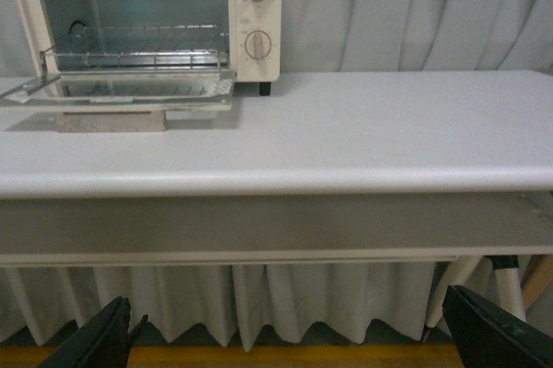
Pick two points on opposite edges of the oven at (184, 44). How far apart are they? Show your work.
Actual size ≈ 35.0 cm
Opposite edges: (29, 44), (279, 44)
Size in the image = 279 - 29 = 250 px
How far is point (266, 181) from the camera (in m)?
0.363
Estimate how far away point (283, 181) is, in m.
0.365
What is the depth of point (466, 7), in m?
0.671
